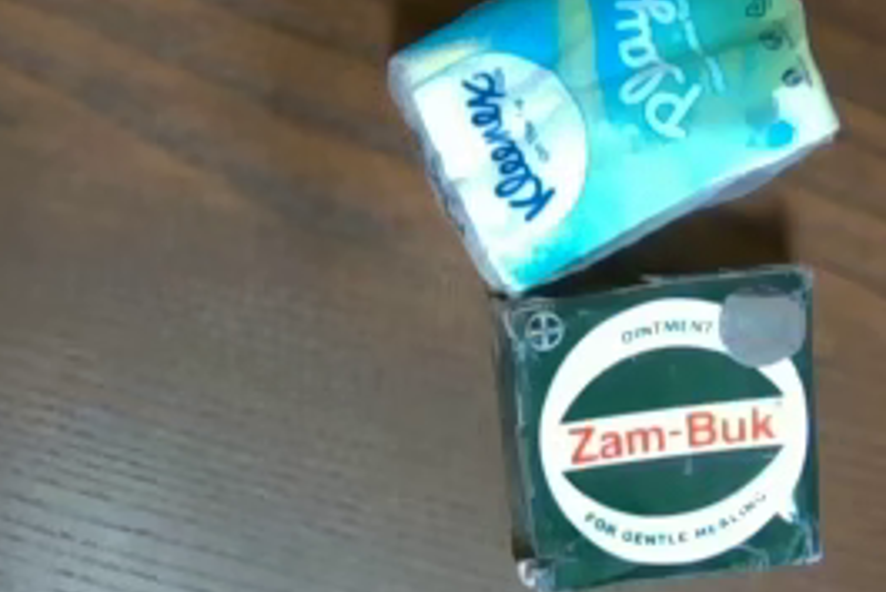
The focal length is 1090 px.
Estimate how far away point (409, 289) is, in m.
0.240
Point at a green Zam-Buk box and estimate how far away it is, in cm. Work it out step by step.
Location: (656, 392)
Opposite edges: (509, 448), (814, 414)
Apparent span = √((814 − 509)² + (448 − 414)²) = 307 px
Physical span ≈ 6.3 cm
Distance = focal length × physical span ÷ apparent span = 1090 × 6.3 ÷ 307 = 22.4 cm
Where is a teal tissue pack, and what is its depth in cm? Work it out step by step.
Location: (613, 95)
Opposite edges: (437, 180), (800, 9)
Apparent span = √((800 − 437)² + (180 − 9)²) = 401 px
Physical span ≈ 7.5 cm
Distance = focal length × physical span ÷ apparent span = 1090 × 7.5 ÷ 401 = 20.4 cm
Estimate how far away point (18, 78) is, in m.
0.228
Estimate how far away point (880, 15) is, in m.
0.232
